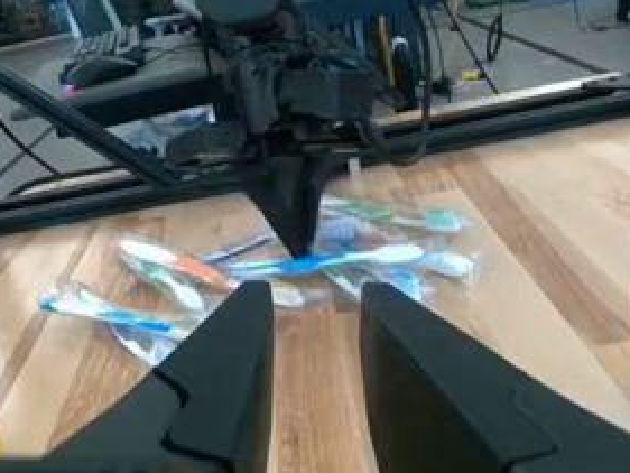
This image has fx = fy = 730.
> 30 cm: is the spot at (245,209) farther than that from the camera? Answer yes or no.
Yes
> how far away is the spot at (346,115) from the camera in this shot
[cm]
50 cm
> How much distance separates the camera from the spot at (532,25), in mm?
5143 mm
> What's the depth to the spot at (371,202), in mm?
665 mm
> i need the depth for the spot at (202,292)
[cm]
54 cm
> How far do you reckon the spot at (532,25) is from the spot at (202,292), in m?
5.10 m
